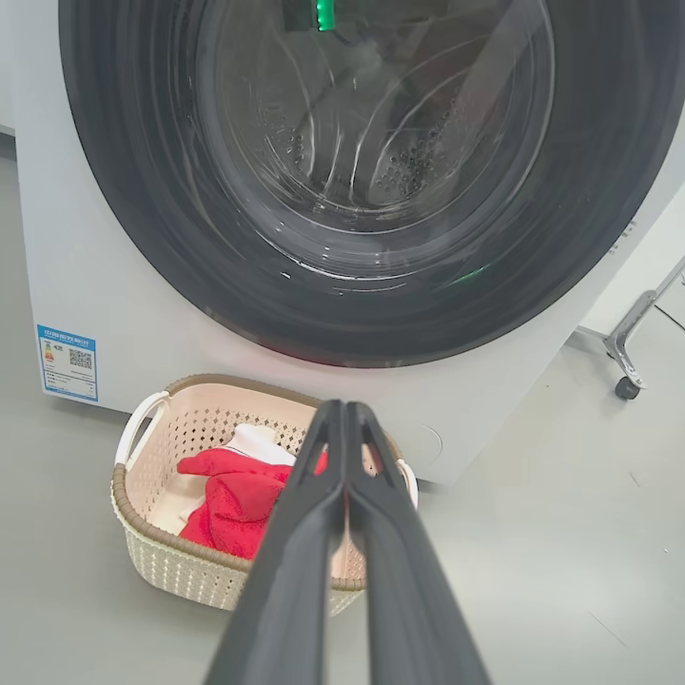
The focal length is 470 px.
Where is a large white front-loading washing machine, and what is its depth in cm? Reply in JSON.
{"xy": [336, 179], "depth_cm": 45.3}
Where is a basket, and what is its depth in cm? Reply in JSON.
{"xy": [192, 415], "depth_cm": 53.1}
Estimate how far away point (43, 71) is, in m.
0.357
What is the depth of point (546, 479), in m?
0.812
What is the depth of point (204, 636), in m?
0.451
